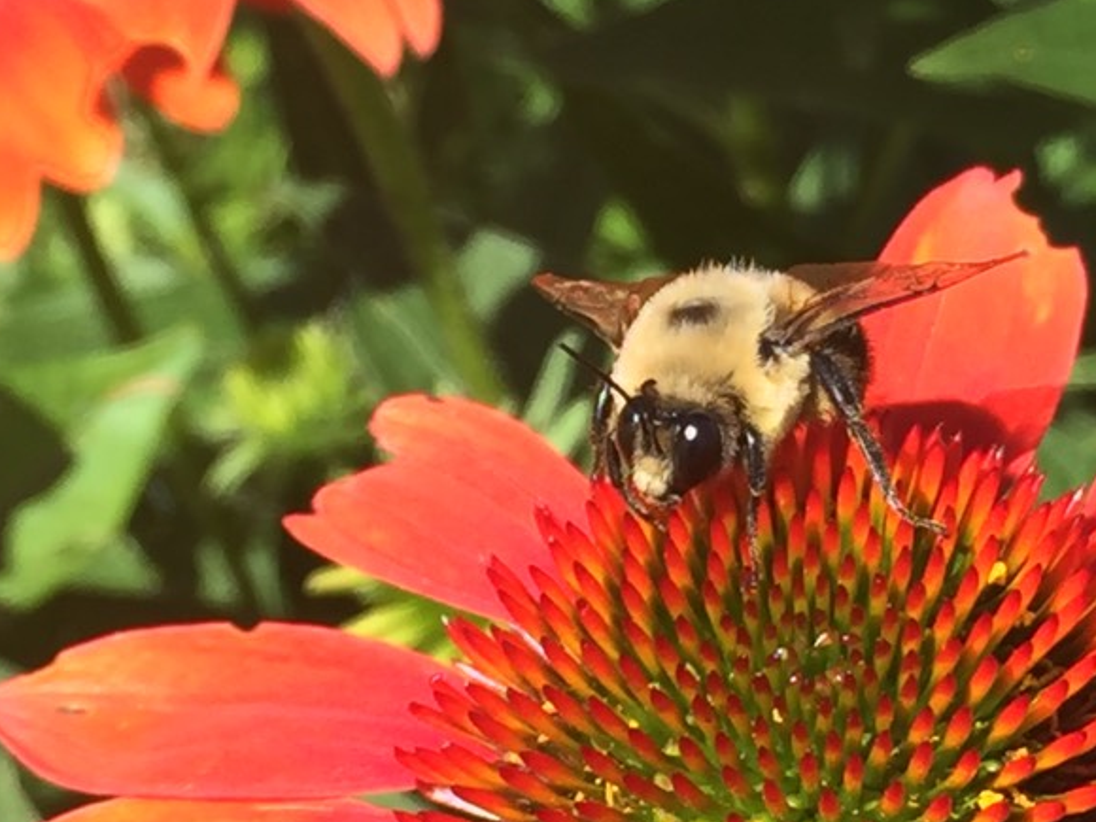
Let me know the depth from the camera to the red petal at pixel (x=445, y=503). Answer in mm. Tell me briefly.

About 153 millimeters.

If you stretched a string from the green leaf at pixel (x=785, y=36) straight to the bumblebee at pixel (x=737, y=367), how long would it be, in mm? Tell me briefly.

Straight line: 47 millimeters.

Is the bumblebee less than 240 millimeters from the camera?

yes

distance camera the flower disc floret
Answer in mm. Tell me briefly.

134 millimeters.

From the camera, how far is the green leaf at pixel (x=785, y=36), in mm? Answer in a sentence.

The green leaf at pixel (x=785, y=36) sits about 187 millimeters away.

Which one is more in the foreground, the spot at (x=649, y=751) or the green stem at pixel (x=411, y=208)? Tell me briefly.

Should be the spot at (x=649, y=751).

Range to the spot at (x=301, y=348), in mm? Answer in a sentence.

It's roughly 195 millimeters from the lens.

